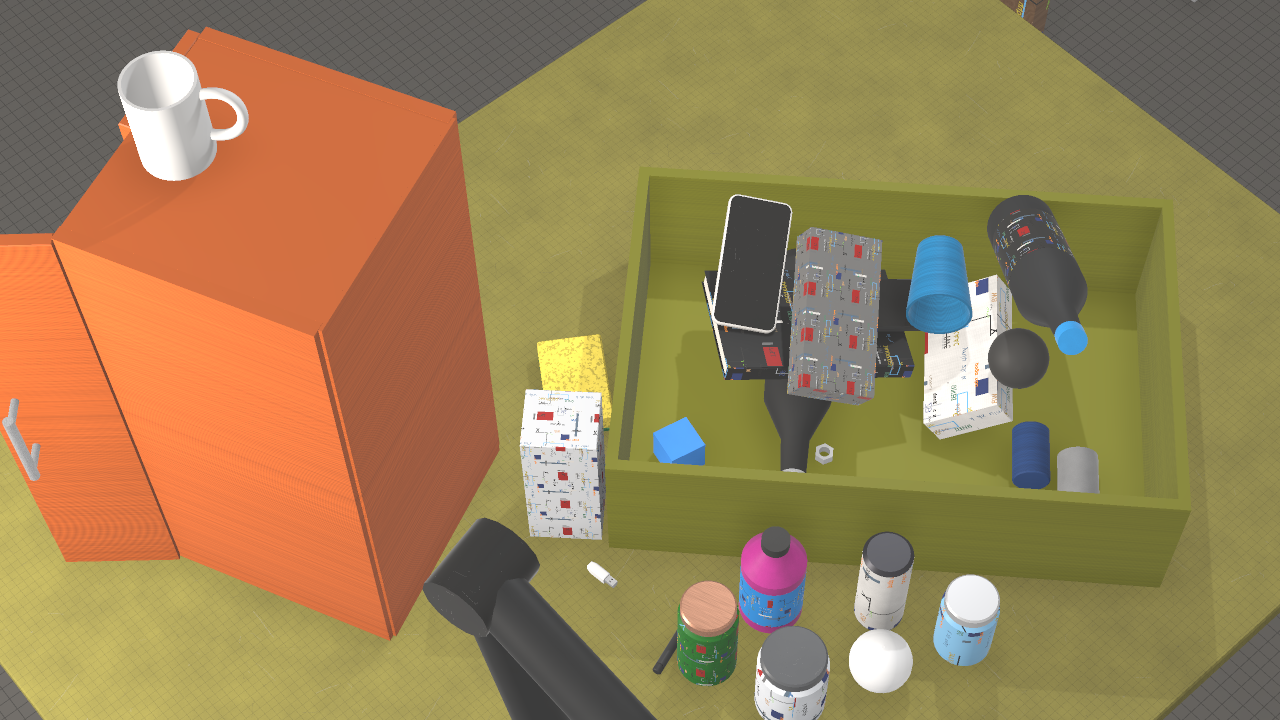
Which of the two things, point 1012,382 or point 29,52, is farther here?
point 29,52

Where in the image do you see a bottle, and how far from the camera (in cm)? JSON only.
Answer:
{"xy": [1040, 268], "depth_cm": 222.8}

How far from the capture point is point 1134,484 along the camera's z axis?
2387 mm

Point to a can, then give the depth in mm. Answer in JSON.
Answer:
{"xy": [883, 581], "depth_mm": 2194}

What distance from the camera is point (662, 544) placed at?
2.34 m

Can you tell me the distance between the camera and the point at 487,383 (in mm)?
2299

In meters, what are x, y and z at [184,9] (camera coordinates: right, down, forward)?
(-0.864, -0.665, 4.059)

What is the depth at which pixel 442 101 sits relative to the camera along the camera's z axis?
12.877ft

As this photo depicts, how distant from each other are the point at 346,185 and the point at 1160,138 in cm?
119.3

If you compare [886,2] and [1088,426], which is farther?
[886,2]

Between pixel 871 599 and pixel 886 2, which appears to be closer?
pixel 871 599

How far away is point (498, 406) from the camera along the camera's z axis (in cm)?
245.9

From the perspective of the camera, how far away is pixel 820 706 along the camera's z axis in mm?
2212

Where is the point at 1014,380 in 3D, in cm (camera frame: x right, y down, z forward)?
(40.8, 2.2, 233.1)

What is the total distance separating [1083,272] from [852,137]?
351mm

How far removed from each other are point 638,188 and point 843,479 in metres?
0.44

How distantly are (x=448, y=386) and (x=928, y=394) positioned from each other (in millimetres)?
571

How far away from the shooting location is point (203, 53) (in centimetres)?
198.7

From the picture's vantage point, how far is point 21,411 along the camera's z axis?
209.2 cm
